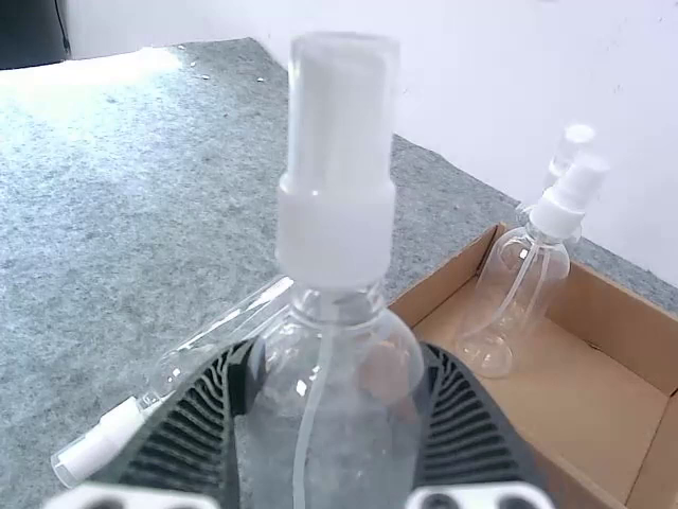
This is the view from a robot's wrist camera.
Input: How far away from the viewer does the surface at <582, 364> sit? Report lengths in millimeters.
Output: 325 millimeters
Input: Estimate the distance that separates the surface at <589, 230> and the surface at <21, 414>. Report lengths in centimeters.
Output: 45.8 centimeters
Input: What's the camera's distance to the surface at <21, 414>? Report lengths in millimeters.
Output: 233 millimeters
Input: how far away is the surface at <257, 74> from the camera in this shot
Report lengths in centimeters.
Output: 56.4 centimeters
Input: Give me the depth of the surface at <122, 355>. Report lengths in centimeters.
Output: 26.5 centimeters
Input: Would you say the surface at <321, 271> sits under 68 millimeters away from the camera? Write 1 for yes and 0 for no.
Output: 0
